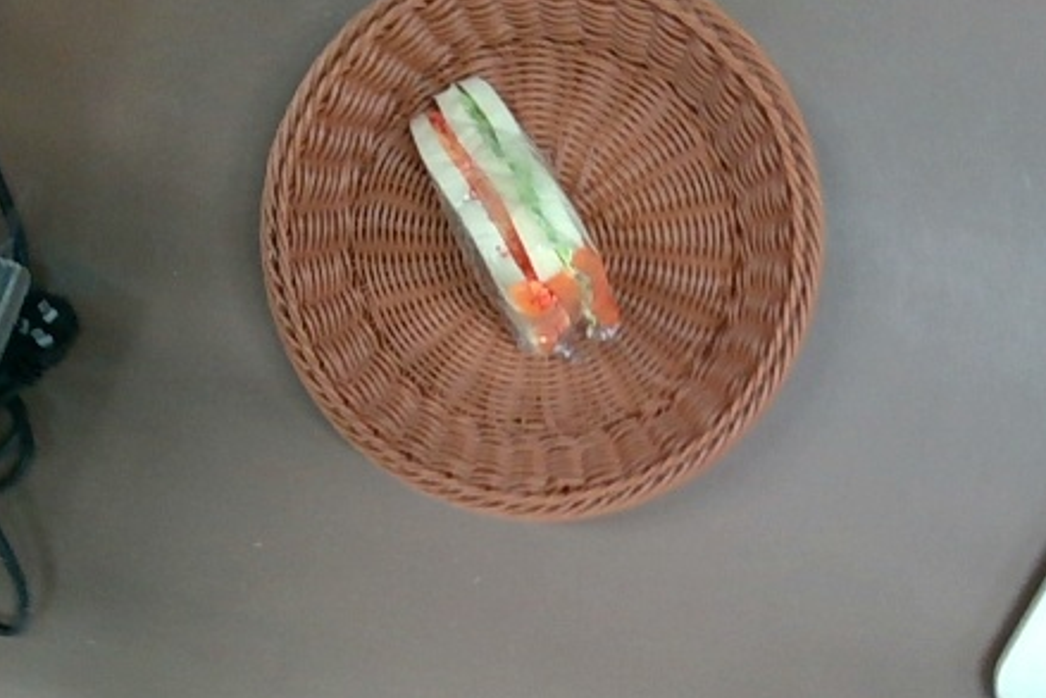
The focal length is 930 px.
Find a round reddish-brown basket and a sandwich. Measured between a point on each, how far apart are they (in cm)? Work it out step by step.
Round reddish-brown basket: at (363, 391), depth ≈ 52.3 cm
Sandwich: at (513, 222), depth ≈ 42.1 cm
Offset in the image plane ≈ 11.4 cm
Depth offset = 52.3 - 42.1 = 10.2 cm
Total distance = sqrt(offset in the image plane^2 + depth offset^2) = sqrt(11.4^2 + 10.2^2) = 15.3 cm
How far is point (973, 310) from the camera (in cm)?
53.5
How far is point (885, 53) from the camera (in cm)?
50.4
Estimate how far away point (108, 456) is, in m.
0.576
